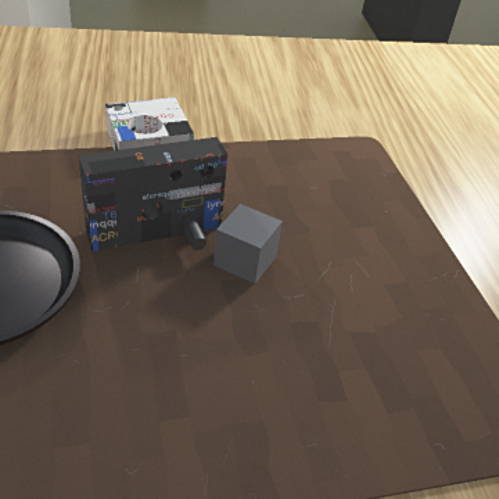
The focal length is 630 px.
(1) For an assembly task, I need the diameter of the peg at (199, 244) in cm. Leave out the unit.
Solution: 1.3
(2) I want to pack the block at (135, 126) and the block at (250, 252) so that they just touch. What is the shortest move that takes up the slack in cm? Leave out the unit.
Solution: 12.5
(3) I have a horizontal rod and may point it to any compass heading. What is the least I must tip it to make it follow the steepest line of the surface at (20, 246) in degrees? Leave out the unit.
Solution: 1
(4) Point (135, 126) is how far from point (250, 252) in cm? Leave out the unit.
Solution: 21.7
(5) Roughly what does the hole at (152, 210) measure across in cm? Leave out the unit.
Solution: 1.8
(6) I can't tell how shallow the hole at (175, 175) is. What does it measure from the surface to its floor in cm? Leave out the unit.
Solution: 0.8
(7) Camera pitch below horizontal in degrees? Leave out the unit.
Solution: 42
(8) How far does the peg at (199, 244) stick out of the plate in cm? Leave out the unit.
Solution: 3.1
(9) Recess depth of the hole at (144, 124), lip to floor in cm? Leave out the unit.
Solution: 1.5
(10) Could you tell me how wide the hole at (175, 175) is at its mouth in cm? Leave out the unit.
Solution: 1.0
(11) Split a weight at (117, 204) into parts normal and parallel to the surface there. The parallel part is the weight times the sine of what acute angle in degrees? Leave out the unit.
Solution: 90
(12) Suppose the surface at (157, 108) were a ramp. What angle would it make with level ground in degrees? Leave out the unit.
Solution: 1
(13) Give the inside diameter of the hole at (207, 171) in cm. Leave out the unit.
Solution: 1.2
